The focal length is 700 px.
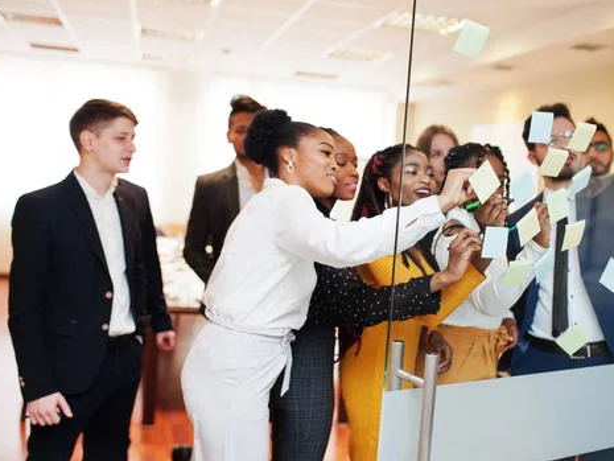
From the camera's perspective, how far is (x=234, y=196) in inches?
118

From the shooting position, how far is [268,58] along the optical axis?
10.2 ft

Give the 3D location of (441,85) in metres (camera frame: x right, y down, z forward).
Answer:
(0.33, -0.36, 1.71)

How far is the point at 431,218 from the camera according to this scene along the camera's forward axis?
1.66 meters

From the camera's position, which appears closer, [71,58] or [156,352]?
[71,58]

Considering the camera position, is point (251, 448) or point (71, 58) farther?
point (71, 58)

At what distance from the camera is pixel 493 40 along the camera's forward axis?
177cm

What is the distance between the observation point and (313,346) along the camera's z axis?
208 centimetres

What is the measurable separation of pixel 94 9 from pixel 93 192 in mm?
909

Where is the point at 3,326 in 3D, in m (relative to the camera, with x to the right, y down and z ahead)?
(-0.99, 0.31, 2.31)

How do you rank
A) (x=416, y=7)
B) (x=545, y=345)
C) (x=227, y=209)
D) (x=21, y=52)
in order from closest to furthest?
(x=416, y=7) → (x=545, y=345) → (x=21, y=52) → (x=227, y=209)

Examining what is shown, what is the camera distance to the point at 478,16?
1.74 m

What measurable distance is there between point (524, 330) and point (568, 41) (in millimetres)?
821

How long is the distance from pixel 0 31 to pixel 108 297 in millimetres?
941

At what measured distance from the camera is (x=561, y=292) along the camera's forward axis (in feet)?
6.62

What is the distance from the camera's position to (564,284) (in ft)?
6.62

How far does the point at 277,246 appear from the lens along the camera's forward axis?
1891 mm

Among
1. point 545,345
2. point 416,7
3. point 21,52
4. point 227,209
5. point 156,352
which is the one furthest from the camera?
point 156,352

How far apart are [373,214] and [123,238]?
0.94 m

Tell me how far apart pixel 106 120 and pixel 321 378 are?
3.92 feet

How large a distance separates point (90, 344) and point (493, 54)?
4.90 ft

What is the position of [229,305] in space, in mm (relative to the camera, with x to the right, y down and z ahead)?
(-212, 205, 1904)
